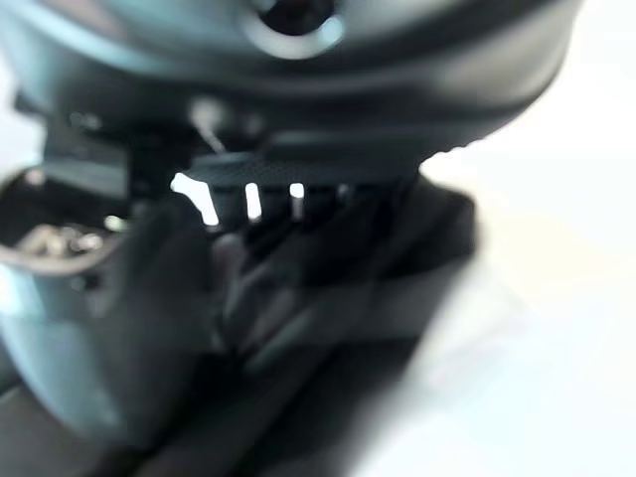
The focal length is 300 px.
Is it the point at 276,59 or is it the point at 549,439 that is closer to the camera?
the point at 276,59

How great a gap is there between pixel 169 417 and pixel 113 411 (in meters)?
0.015

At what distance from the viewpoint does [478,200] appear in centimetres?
10.4

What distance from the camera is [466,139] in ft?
0.211

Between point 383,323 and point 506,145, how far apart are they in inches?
3.13

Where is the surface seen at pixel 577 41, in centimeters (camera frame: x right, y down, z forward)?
(14.2, -11.3, 16.0)

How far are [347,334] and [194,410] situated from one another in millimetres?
46

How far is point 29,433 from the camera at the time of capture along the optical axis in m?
0.076

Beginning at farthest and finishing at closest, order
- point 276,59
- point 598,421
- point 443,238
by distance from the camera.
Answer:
point 443,238 → point 598,421 → point 276,59

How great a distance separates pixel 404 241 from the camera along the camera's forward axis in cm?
9.8

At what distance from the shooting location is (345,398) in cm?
8.5

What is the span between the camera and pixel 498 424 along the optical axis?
7.7 cm

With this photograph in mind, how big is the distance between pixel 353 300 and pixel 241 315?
3.4cm

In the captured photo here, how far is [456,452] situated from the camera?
0.250 feet

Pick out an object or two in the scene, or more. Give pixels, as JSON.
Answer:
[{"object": "dark cloth", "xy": [328, 328]}]

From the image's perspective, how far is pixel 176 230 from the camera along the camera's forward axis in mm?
60

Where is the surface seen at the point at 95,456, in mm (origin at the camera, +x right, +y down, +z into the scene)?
(-55, 52, 74)

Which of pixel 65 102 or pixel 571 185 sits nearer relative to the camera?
pixel 65 102
